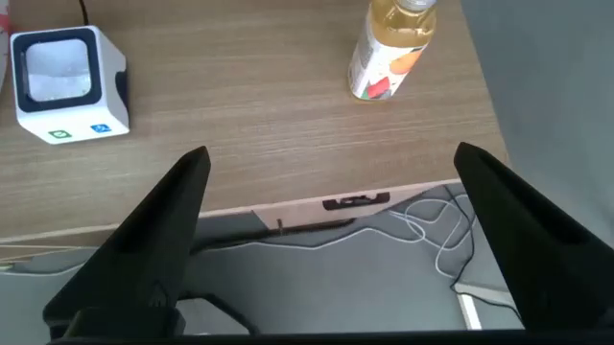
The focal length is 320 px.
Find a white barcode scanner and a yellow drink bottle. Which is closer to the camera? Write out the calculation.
White barcode scanner: pixel (65, 84), depth: about 34.1 cm
Yellow drink bottle: pixel (389, 48), depth: about 31.0 cm
Depths: 31.0 < 34.1
Answer: yellow drink bottle
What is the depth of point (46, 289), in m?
0.976
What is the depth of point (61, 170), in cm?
37.4
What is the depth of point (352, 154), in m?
0.406
